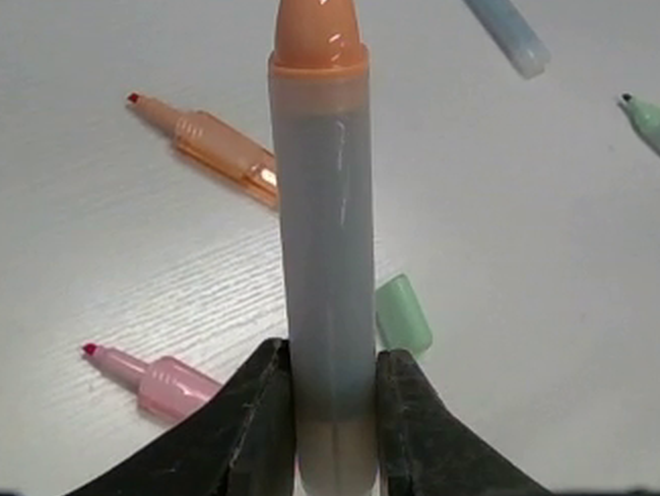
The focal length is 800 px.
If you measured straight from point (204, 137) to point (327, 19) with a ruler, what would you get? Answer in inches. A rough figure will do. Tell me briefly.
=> Straight-line distance, point (204, 137) to point (327, 19): 13 inches.
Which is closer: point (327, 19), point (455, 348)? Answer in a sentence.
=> Of point (327, 19) and point (455, 348), the camera is closer to point (327, 19).
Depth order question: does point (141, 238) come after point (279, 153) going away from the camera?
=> Yes
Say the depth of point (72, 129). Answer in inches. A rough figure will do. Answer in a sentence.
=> The scene depth at point (72, 129) is 17 inches.
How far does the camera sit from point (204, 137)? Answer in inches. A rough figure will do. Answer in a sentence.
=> Point (204, 137) lies at roughly 17 inches from the camera.
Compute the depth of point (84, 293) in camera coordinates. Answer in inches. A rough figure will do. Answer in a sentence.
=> Point (84, 293) has a depth from the camera of 15 inches.
